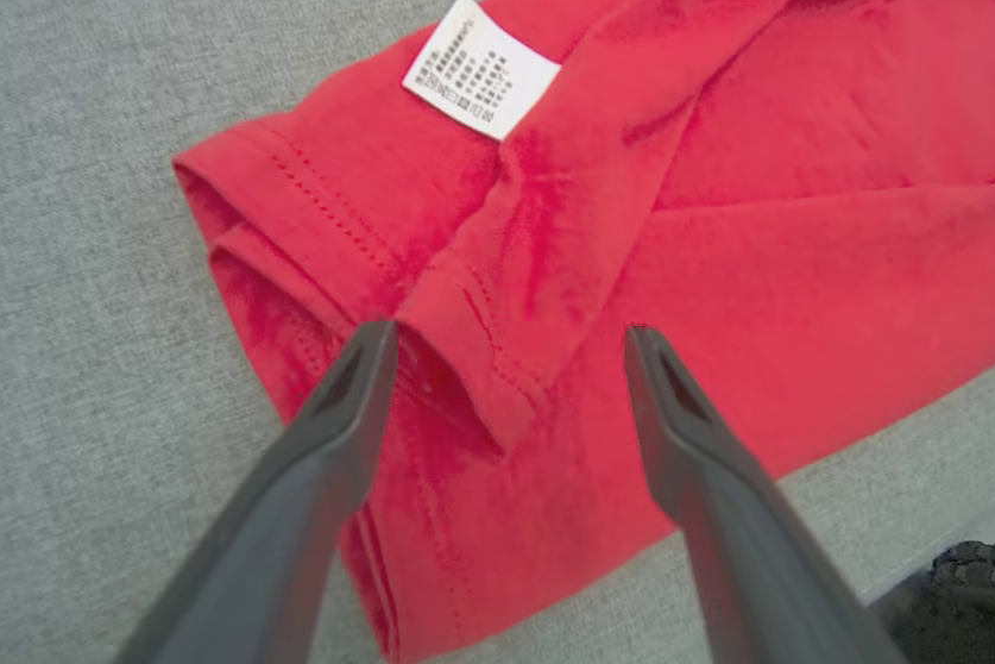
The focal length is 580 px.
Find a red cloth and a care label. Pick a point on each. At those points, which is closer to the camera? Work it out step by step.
Red cloth: pixel (786, 183), depth ≈ 17.1 cm
Care label: pixel (479, 76), depth ≈ 14.2 cm
Depths: 14.2 < 17.1
Closer: care label
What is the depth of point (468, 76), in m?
0.141
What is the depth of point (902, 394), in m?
0.172
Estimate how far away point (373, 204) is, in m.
0.130
